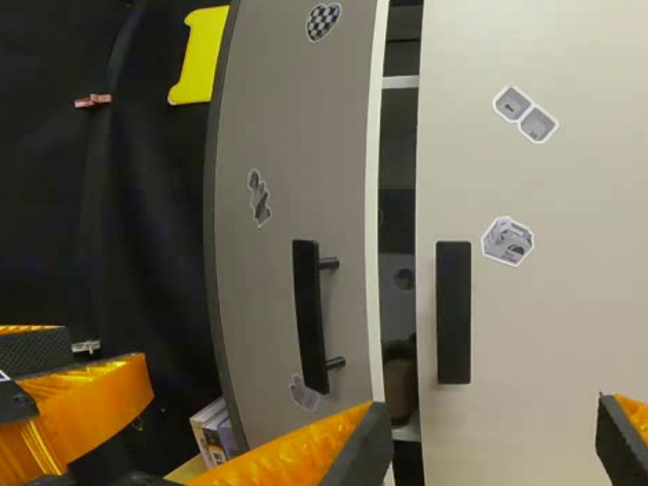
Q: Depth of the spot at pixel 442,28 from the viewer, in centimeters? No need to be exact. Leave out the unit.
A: 35
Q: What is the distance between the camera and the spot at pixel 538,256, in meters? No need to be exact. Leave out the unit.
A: 0.35
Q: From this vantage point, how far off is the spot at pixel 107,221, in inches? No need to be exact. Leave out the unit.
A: 43
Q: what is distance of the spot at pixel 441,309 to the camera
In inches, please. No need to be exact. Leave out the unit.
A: 14
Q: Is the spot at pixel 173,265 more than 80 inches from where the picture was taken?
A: No
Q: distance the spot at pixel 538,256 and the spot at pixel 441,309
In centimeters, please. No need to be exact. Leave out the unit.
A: 10
